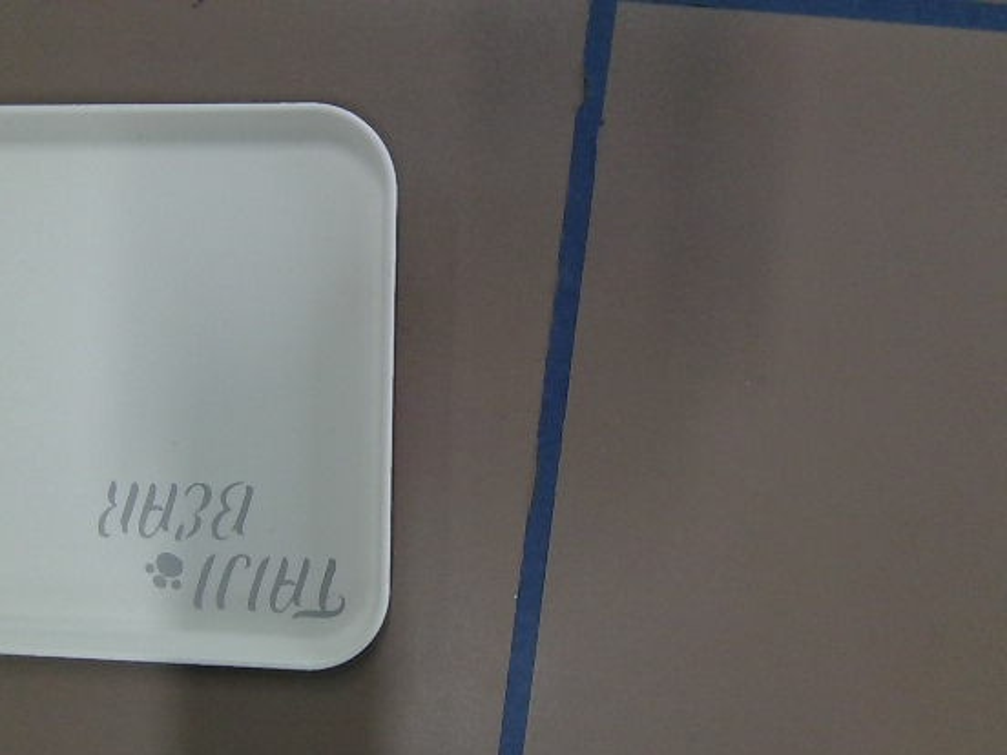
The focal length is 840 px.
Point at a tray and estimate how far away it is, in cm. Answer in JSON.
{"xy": [117, 314], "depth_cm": 35.0}
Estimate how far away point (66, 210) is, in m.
0.35
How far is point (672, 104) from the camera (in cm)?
32.8
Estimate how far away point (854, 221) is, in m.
0.33
